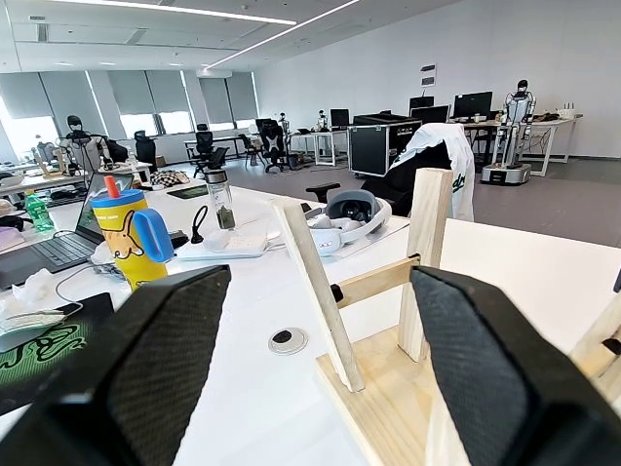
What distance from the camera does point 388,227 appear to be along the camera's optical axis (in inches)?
32.61

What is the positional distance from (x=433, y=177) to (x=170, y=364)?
10.90 inches

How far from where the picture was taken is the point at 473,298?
0.065 m

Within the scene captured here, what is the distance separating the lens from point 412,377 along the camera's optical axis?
0.319 meters

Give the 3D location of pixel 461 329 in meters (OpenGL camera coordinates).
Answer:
(0.035, -0.022, -0.066)

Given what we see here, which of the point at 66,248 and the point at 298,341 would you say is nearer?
the point at 298,341

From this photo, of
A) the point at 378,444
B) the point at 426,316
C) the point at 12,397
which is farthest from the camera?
the point at 12,397

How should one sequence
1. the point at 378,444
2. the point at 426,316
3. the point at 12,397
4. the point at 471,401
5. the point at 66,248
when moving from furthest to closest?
1. the point at 66,248
2. the point at 12,397
3. the point at 378,444
4. the point at 426,316
5. the point at 471,401

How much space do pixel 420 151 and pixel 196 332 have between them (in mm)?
1968

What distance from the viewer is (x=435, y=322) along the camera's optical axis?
8.0cm

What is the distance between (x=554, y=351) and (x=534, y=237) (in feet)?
2.529

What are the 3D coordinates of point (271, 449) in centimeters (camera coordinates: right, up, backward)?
(-3.9, -21.8, -28.4)

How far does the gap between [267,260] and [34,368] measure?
0.438 meters

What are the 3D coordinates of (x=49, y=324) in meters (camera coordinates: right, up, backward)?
(-0.462, -0.162, -0.521)

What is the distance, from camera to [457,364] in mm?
68

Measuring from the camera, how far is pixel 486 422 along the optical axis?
0.057m

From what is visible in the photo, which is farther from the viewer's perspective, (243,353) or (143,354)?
(243,353)

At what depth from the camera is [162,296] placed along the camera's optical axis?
67 mm

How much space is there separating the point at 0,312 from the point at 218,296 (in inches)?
29.25

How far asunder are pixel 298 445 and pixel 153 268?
16.90 inches

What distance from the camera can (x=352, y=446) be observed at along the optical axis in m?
0.276

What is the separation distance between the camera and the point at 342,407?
0.306m
